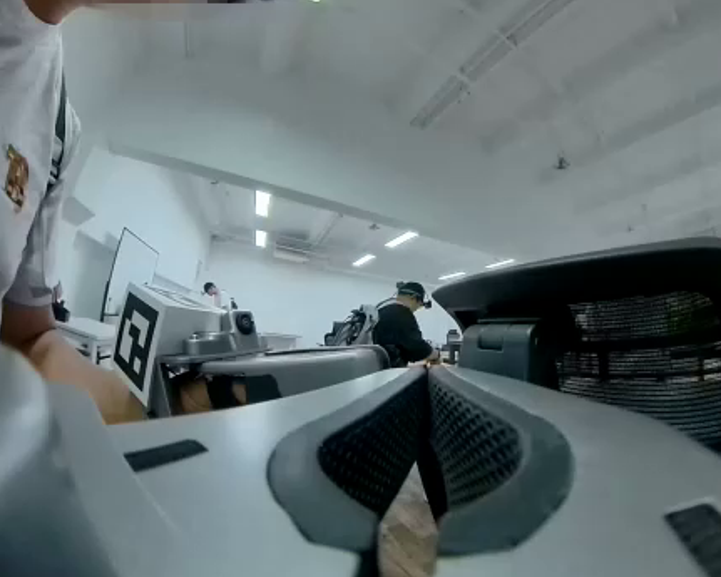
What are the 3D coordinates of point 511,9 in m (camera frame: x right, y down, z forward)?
(1.209, -2.508, 1.141)

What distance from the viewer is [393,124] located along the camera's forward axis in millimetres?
2976

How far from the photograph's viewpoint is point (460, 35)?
5.325 feet

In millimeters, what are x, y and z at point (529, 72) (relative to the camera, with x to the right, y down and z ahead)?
(1860, -2495, 1817)

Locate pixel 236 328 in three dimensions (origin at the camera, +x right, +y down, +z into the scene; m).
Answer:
(-0.103, 0.035, 0.214)

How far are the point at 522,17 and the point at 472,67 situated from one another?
79.3 centimetres

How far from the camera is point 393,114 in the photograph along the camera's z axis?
2953 millimetres

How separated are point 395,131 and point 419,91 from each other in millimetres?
640

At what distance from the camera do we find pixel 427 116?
280.7 centimetres

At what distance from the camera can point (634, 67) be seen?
1.108m

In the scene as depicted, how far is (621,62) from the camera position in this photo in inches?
45.51

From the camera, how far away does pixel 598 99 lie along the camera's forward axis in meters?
1.752

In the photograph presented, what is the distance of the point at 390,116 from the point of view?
293.6 cm

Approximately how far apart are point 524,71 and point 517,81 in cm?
16.1

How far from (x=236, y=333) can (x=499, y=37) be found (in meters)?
3.076

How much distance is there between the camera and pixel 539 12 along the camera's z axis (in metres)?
1.050
